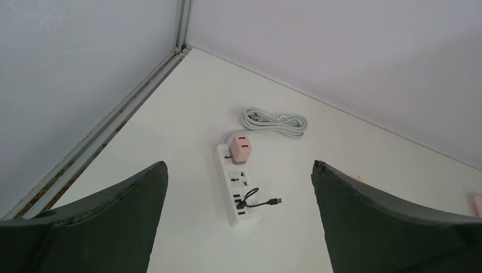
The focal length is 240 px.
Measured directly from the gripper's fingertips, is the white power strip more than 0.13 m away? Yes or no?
Yes.
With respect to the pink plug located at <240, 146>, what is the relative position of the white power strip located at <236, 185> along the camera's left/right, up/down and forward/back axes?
0.006 m to the left, then 0.069 m down, then 0.002 m back.
